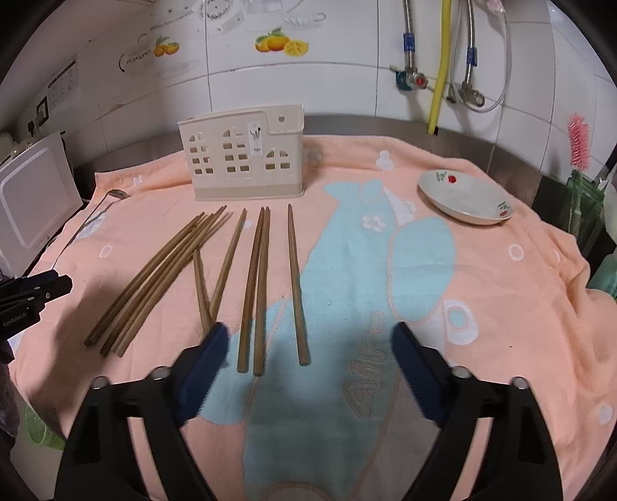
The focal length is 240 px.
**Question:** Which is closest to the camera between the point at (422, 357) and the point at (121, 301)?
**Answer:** The point at (422, 357)

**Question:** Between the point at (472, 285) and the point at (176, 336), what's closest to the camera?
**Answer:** The point at (176, 336)

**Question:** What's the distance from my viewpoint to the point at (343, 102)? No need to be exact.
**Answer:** 38 cm

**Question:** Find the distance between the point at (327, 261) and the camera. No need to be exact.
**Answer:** 25 cm

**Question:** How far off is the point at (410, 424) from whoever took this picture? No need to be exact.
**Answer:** 13 cm

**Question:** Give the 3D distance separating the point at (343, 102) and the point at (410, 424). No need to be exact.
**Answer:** 50 cm

